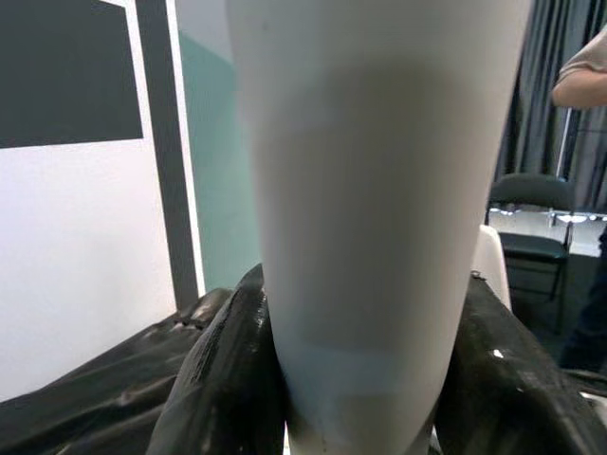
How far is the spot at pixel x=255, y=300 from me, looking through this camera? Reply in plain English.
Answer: About 68 mm.
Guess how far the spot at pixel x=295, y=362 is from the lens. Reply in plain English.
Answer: It's roughly 60 mm from the lens.
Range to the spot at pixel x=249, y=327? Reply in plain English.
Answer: About 62 mm.
